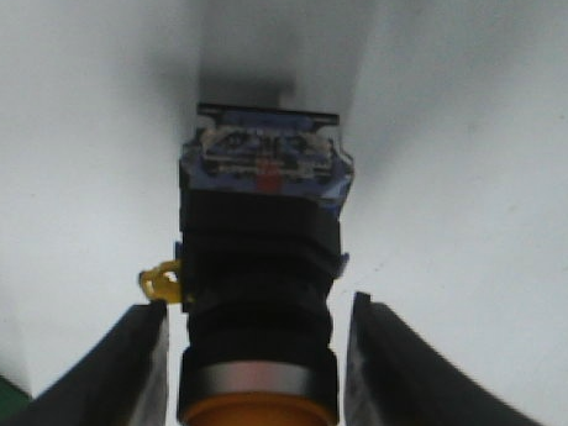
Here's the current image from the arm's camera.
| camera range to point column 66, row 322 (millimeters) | 200 |
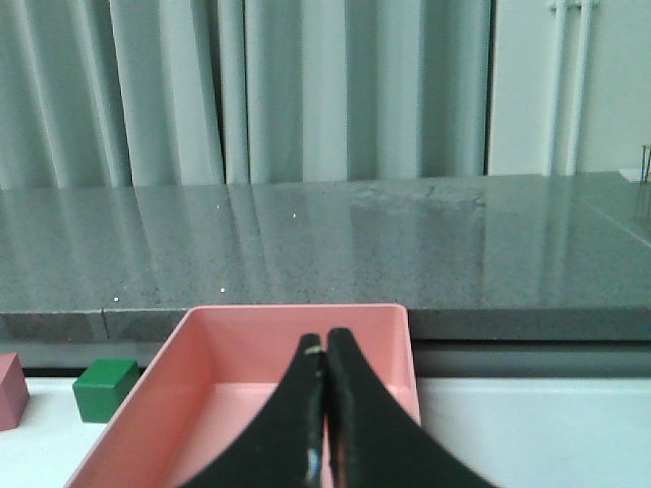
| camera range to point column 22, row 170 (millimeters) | 1242 |
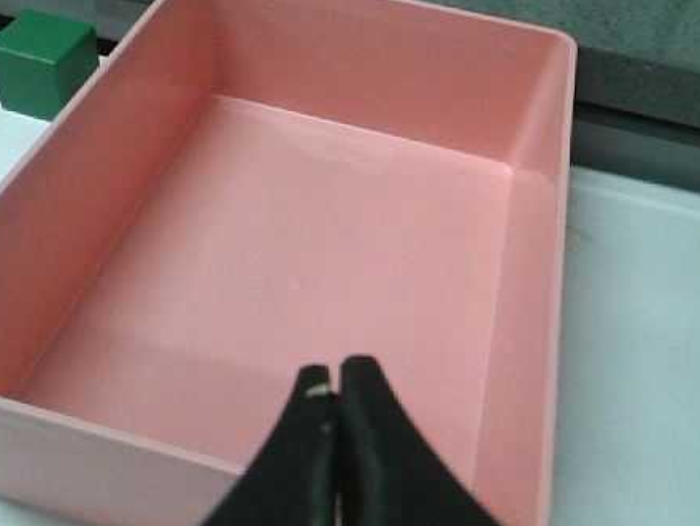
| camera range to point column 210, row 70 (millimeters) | 525 |
